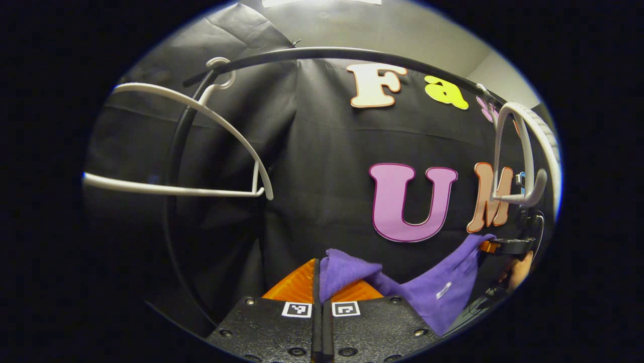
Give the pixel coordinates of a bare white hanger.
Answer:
[200,193]

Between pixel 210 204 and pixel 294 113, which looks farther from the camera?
pixel 294 113

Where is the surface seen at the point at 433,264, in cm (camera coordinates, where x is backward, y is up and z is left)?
(-39.5, -32.1, -39.6)

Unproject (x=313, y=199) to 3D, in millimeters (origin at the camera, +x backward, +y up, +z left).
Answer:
(-484, -51, 25)

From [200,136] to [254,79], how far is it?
0.877ft

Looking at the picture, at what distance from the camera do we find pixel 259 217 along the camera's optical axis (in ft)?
1.521

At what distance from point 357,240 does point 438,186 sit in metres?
0.326

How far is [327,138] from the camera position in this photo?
516mm

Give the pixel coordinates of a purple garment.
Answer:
[432,287]

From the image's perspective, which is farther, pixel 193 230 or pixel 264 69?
pixel 264 69

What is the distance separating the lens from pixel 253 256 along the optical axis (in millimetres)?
442

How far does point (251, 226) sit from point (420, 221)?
1.693 ft

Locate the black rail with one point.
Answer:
(327, 52)

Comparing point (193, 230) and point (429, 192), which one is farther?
point (429, 192)

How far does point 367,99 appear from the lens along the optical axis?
50.9 centimetres

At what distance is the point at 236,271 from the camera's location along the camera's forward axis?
14.14 inches

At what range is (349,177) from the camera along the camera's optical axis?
0.486 m

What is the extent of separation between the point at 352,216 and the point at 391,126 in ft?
1.181

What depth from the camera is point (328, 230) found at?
0.464 m

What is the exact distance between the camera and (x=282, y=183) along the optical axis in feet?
1.631
